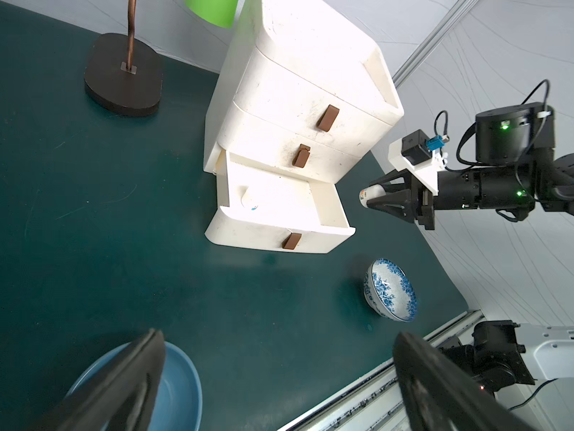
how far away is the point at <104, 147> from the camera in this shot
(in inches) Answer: 14.4
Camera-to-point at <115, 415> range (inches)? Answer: 3.1
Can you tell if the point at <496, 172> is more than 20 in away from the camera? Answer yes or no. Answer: no
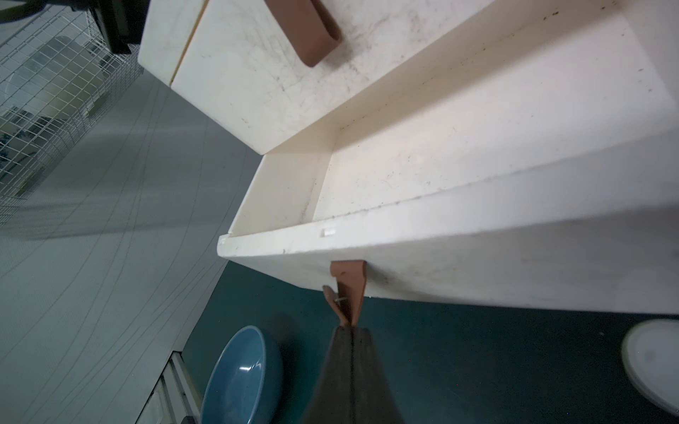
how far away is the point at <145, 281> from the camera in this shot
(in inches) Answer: 20.6
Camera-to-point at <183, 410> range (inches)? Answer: 15.6
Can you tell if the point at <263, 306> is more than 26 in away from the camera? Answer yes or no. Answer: no
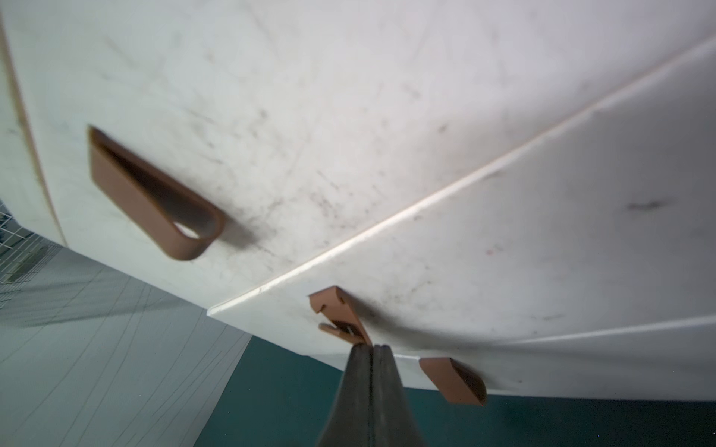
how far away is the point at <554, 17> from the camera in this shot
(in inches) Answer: 1.3
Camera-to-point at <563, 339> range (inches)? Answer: 3.6
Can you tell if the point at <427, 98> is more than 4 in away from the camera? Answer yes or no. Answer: no
